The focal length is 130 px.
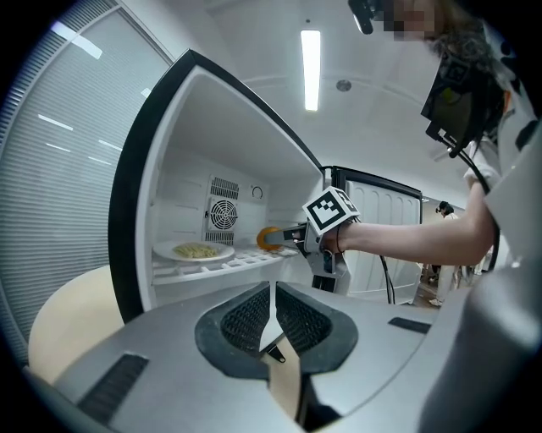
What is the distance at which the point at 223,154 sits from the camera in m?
0.26

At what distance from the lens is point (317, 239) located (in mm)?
218

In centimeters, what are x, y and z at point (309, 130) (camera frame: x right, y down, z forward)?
(83.3, -191.4, 245.3)

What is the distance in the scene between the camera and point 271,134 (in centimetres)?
19.7

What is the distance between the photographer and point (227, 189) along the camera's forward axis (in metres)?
0.35

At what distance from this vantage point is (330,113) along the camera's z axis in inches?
85.04

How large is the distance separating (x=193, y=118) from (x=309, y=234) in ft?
0.88

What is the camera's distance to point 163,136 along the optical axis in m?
0.07

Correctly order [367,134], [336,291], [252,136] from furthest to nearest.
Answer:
[367,134] → [336,291] → [252,136]

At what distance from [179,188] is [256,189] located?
238mm

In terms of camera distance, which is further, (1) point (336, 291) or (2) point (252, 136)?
(1) point (336, 291)

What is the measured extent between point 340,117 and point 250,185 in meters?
3.13

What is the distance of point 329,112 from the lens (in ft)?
7.01

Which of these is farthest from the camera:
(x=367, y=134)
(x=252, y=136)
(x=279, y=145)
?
(x=367, y=134)

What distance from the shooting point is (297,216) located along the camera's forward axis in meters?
0.39

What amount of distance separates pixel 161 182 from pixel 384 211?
1.963 feet

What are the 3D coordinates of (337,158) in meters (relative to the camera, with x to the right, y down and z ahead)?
(1.362, -1.217, 2.352)

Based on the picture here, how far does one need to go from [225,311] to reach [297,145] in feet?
0.90

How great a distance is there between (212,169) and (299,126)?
3.02m

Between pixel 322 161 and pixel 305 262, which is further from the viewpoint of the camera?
pixel 322 161

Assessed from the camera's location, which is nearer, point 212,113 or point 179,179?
point 212,113

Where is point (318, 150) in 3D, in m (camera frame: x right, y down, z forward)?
(0.975, -1.399, 2.441)

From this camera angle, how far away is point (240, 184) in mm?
376
